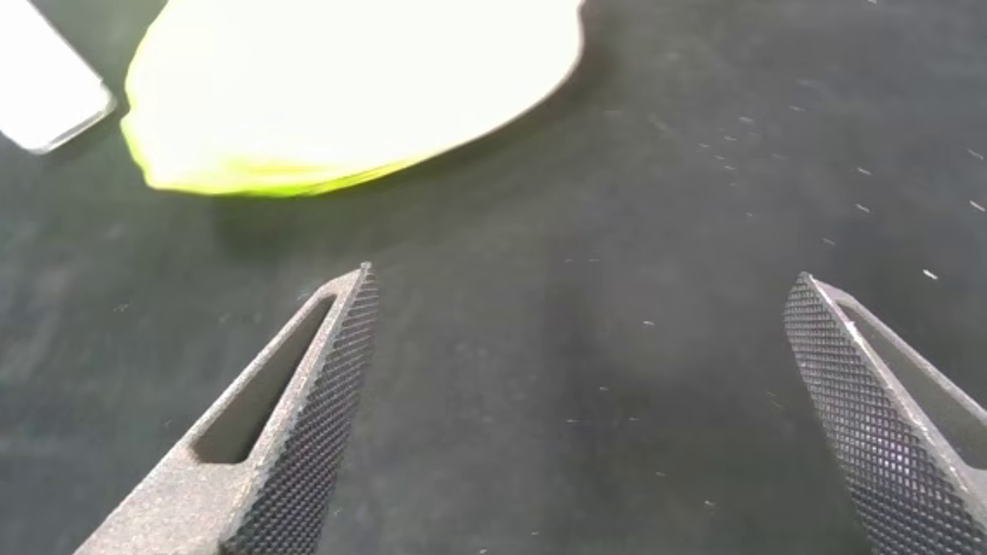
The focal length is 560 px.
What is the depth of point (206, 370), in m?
0.201
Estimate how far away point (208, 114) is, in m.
0.189
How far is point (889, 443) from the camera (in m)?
0.087
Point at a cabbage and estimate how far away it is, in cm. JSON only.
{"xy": [337, 87], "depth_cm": 20.1}
